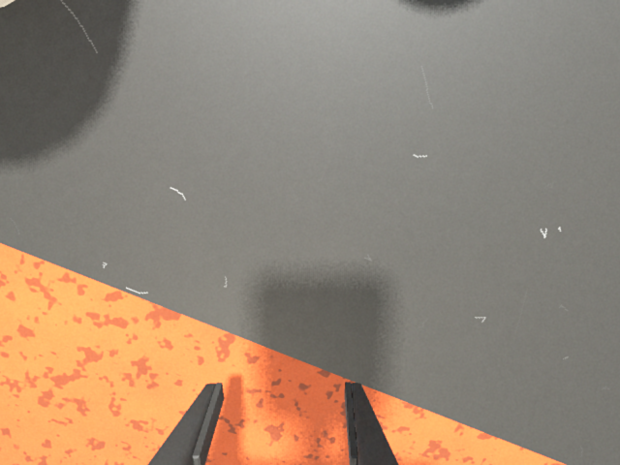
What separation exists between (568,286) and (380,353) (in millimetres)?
58

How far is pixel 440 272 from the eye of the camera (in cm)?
11.9

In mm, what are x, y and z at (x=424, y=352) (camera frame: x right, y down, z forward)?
(36, 37, 129)

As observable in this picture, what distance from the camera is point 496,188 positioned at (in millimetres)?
109

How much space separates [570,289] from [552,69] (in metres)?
0.06

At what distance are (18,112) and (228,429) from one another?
116mm

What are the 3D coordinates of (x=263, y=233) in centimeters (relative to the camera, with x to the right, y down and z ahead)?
(-1.3, 0.0, 11.7)

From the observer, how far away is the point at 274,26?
9.7 cm

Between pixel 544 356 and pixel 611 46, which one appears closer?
pixel 611 46

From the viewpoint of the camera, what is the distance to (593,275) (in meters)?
0.12

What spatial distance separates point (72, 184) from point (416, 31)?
9.7 centimetres

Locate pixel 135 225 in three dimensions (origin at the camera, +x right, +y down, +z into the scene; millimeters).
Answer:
(-49, -2, 118)

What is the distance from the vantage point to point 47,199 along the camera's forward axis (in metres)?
0.12

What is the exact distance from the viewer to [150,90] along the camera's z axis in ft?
0.34

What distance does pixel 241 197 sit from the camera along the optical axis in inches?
4.45

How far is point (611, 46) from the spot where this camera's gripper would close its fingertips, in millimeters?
114

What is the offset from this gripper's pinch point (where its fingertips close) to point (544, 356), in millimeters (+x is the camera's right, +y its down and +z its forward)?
(79, -3, 19)

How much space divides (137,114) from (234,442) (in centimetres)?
11.3

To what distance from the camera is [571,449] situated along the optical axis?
0.461 feet

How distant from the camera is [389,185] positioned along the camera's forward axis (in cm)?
11.0

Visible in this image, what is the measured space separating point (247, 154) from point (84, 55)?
0.04 meters
